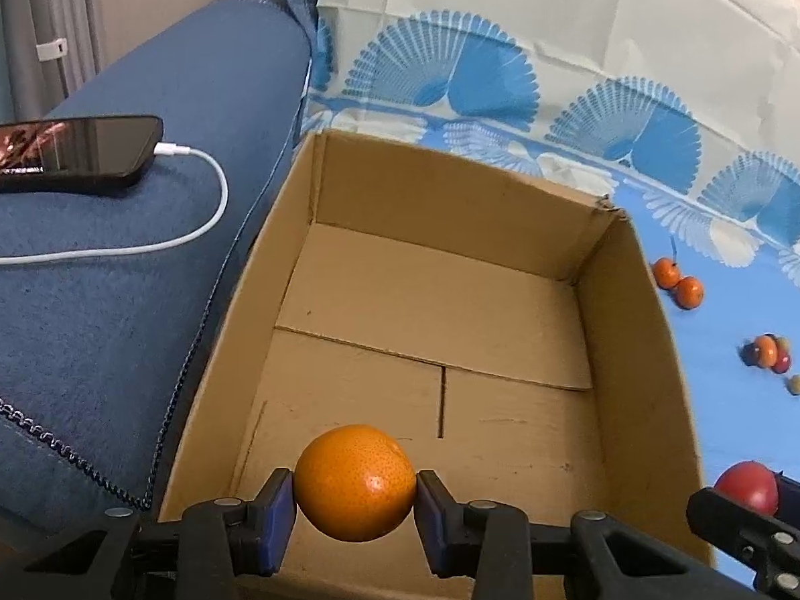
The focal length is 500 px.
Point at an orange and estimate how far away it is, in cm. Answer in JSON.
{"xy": [354, 480], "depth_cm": 13.2}
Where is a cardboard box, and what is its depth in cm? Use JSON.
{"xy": [473, 310], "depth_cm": 42.2}
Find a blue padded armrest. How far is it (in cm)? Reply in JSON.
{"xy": [94, 350], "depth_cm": 23.1}
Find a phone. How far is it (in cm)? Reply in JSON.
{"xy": [97, 153], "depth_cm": 26.1}
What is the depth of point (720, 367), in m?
0.47
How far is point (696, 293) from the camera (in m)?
0.49
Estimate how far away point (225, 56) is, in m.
0.42
